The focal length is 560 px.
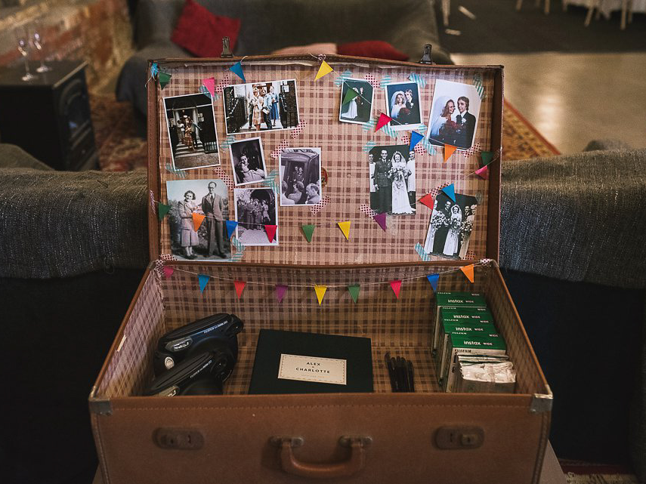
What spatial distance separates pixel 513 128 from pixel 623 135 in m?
0.72

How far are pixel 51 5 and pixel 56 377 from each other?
3.44 metres

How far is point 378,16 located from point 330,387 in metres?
3.49

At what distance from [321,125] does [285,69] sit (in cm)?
12

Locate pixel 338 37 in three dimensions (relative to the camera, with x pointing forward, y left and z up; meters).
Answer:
(3.96, -0.11, 1.44)

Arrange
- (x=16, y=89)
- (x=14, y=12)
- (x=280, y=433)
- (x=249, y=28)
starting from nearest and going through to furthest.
(x=280, y=433) → (x=16, y=89) → (x=14, y=12) → (x=249, y=28)

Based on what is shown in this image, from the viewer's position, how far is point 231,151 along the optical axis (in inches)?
42.1

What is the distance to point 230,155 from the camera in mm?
1071

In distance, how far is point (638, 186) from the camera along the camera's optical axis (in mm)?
1108

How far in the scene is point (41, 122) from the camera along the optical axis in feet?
9.03

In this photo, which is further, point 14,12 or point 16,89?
point 14,12

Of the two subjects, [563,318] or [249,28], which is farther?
[249,28]

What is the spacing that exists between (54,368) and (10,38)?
2.64 metres

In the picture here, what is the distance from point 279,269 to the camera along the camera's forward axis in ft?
3.61

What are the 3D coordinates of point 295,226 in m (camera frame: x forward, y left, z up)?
(1.10, 0.05, 0.03)

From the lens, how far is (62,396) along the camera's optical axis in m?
1.31

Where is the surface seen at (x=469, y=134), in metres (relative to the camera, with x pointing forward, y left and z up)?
(1.07, -0.28, 0.20)

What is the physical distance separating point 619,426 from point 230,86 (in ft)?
3.85

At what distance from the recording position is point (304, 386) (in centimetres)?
98

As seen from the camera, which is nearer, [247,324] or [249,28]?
[247,324]

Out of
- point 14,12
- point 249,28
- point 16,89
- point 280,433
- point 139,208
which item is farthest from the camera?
point 249,28

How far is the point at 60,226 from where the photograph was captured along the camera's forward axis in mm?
1135

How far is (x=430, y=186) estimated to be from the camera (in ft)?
3.57
